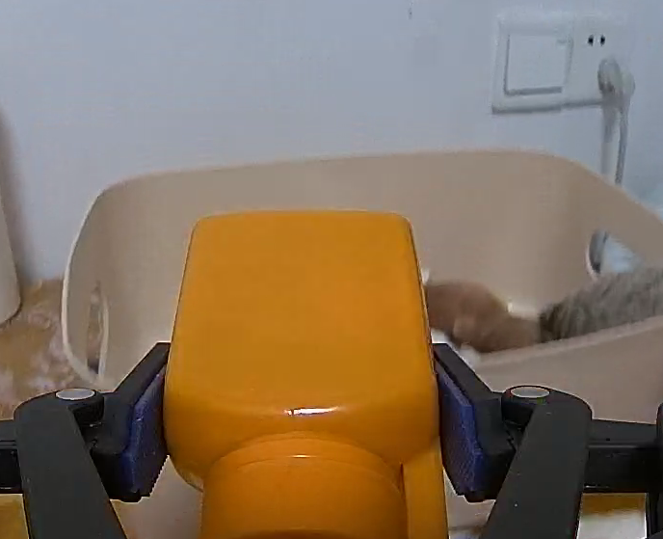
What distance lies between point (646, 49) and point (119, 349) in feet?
1.95

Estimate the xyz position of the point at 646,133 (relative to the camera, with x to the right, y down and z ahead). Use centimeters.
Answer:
(34.7, -14.2, 73.0)

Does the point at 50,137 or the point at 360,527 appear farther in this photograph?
the point at 50,137

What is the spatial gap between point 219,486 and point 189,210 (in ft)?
1.05

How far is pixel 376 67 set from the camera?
564 millimetres

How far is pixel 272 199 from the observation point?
42.9cm

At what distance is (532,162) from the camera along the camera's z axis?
447 millimetres

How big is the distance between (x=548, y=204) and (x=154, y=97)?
286 mm

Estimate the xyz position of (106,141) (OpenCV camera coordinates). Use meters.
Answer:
(-0.164, -0.091, 0.502)

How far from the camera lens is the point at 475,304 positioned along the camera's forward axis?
1.289 feet

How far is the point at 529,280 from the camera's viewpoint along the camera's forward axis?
0.48 metres

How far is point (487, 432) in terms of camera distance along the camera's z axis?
0.11 meters

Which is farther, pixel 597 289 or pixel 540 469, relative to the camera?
pixel 597 289

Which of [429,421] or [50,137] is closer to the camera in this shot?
[429,421]

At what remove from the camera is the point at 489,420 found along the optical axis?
0.11m

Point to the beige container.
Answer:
(595, 328)

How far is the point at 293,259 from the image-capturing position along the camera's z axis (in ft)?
0.47

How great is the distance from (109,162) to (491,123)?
1.111ft
